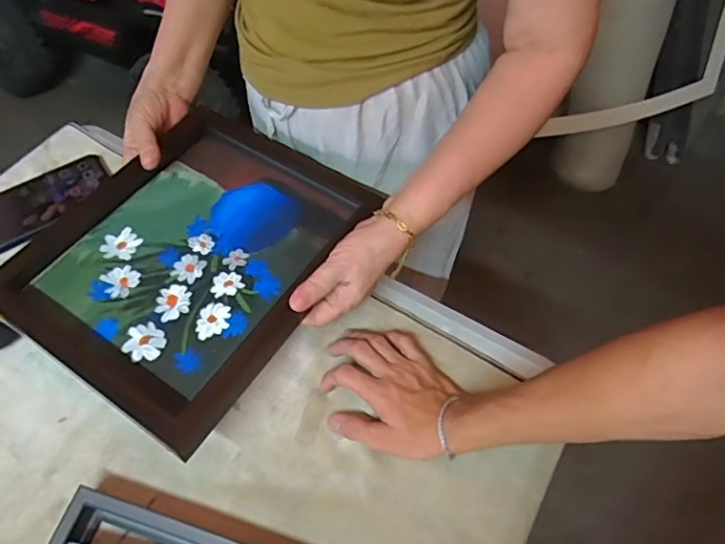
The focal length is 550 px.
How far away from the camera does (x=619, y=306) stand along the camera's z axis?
1458 millimetres

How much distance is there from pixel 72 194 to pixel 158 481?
354 millimetres

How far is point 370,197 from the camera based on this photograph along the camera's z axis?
22.21 inches

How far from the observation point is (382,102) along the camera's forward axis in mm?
555

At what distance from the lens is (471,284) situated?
1.451 m

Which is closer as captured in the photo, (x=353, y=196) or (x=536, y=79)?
(x=536, y=79)

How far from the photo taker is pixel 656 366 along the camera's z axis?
34.3cm

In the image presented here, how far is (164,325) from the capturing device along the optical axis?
1.673ft

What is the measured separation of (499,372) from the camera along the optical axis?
1.808 feet

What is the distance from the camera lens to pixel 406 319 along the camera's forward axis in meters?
0.579

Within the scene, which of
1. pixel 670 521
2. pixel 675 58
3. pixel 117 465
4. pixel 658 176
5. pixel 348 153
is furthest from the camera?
pixel 658 176

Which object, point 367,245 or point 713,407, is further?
point 367,245

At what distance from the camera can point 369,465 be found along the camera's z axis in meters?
0.503

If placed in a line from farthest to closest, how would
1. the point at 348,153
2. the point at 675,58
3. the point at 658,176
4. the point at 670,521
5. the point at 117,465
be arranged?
1. the point at 658,176
2. the point at 675,58
3. the point at 670,521
4. the point at 348,153
5. the point at 117,465

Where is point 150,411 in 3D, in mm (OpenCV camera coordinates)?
(-169, 111, 434)

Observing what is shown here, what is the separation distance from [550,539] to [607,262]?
2.376 ft

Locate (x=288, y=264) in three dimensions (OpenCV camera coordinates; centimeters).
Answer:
(-7.4, -0.7, 54.9)

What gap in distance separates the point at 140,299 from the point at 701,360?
45.4cm

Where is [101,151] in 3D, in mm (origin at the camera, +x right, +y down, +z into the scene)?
(-334, -154, 694)

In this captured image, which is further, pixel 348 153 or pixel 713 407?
pixel 348 153

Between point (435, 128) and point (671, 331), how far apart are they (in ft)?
1.124

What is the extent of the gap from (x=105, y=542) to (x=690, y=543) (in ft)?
3.840

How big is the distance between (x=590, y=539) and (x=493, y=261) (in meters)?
0.673
